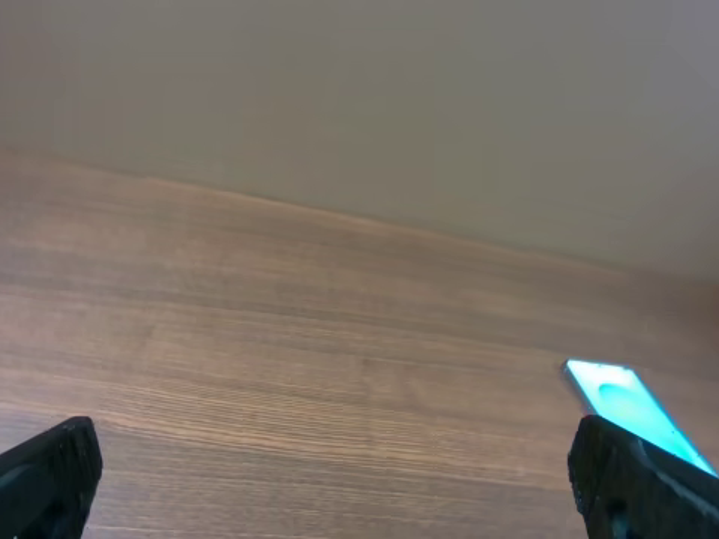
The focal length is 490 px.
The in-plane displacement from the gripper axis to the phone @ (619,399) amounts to 23.4cm to the right and 20.1cm down.
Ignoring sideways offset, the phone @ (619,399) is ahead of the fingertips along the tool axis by 24.5cm.
